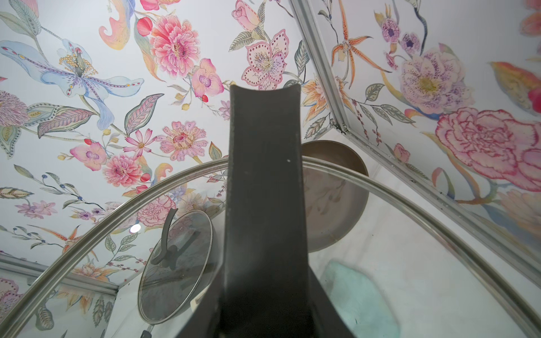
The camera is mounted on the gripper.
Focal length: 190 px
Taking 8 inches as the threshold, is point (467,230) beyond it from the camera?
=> yes
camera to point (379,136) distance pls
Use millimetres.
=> 551 millimetres.
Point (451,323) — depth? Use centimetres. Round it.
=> 31 centimetres from the camera.
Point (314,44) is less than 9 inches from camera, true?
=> no
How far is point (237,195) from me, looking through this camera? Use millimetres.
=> 77 millimetres, roughly.
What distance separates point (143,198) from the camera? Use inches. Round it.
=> About 6 inches.
